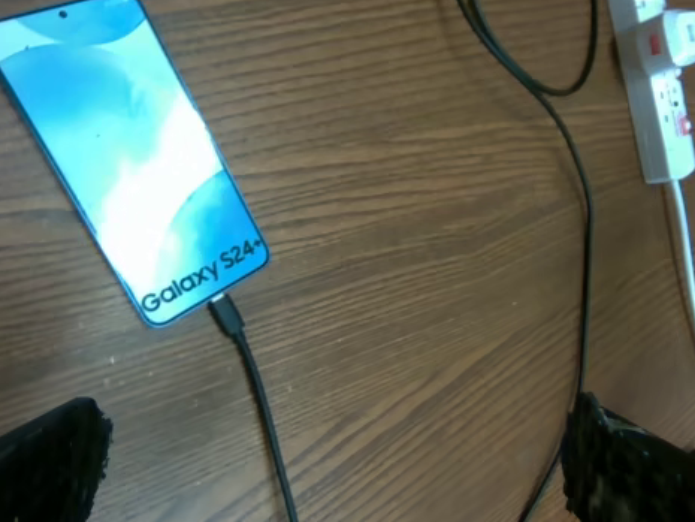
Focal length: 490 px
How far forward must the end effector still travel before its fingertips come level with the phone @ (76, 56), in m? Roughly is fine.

About 0.18 m.

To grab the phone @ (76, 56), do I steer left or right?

Left, that's it.

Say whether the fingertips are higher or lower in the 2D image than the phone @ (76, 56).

The fingertips are lower in the 2D image.

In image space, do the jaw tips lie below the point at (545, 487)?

No.

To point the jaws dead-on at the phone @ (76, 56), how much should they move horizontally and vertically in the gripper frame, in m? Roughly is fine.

Move 0.13 m to the left and 0.06 m up.

